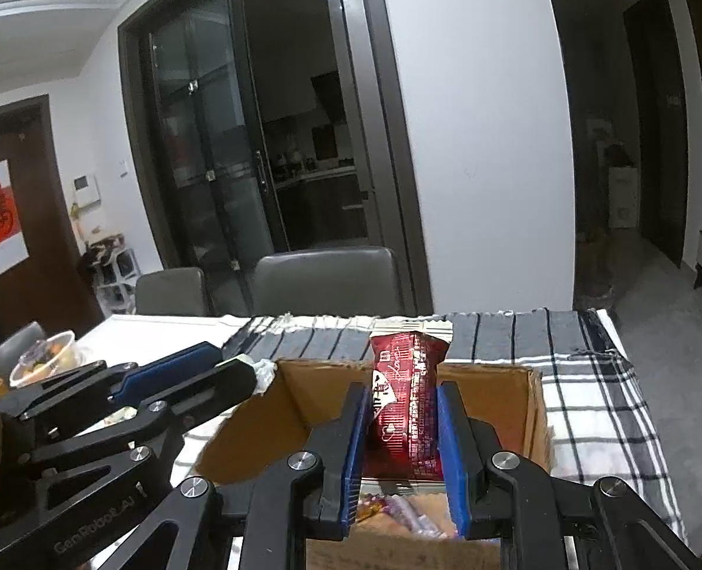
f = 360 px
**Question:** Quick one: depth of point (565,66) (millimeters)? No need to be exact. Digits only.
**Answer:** 911

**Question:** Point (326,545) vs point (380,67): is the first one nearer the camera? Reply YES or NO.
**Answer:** YES

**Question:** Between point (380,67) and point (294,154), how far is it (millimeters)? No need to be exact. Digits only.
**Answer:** 2818

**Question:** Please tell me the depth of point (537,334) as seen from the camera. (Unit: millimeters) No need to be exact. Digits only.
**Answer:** 510

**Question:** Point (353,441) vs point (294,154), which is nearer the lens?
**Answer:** point (353,441)

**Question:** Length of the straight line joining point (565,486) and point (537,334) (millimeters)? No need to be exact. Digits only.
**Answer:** 511

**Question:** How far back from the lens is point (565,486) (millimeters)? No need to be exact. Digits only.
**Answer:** 61

